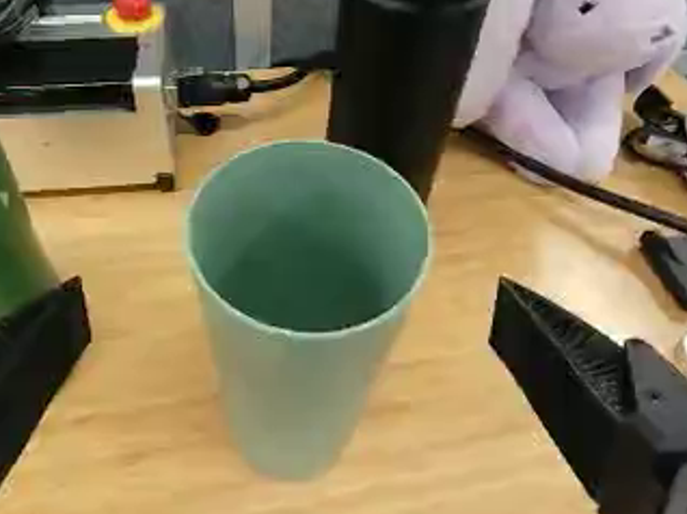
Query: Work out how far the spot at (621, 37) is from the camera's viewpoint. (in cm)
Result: roughly 35.5 cm
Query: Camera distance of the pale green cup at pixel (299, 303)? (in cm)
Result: roughly 28.7 cm
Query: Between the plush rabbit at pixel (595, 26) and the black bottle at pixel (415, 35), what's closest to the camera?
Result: the black bottle
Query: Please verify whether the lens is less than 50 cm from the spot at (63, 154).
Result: yes
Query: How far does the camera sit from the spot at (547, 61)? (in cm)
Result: roughly 39.8 cm
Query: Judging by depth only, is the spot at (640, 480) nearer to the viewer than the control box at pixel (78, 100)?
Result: yes
